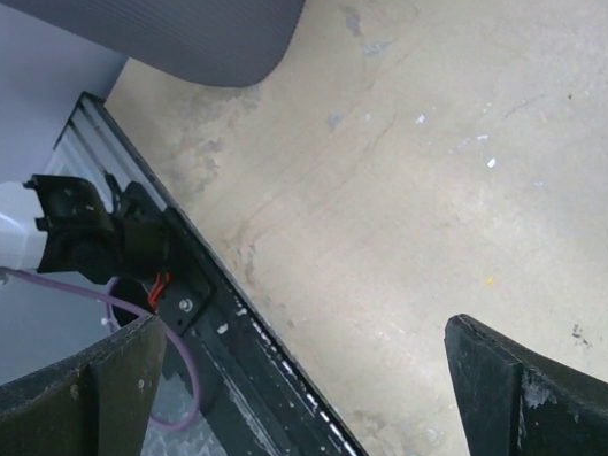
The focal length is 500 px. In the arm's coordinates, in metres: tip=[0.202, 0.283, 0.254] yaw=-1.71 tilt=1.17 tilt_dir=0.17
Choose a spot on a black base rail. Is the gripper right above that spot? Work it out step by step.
Black base rail: at (272, 357)
Where the gripper would land: (509, 342)
Gap right in the image ≈ -0.208 m
Gap up in the image ≈ -0.009 m
Image right, in the arm's axes = (cos(yaw), sin(yaw)) = (cos(-1.71), sin(-1.71)) = (-0.139, -0.990)
Image up, in the arm's axes = (-sin(yaw), cos(yaw)) = (0.990, -0.139)
Move = gap right · image right + gap up · image up = -0.208 · (-0.139, -0.990) + (-0.009) · (0.990, -0.139) = (0.020, 0.207) m
Goal = tip + move = (0.202, 0.283) + (0.020, 0.207) = (0.222, 0.490) m
Distance to move = √(0.020² + 0.207²) = 0.208 m
Lined up (within 0.02 m)? 0.208 ≥ 0.02, so no
